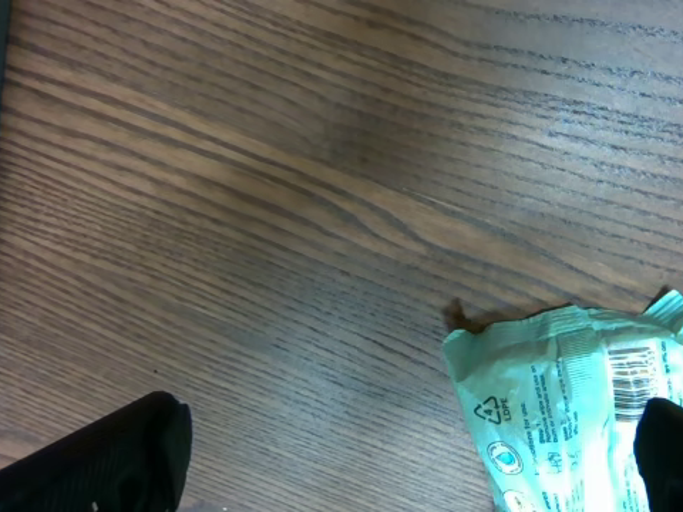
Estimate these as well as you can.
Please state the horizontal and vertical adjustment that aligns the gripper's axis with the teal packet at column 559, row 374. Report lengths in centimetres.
right by 5.0 cm; down by 2.6 cm
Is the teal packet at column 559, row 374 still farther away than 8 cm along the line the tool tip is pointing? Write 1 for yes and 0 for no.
0
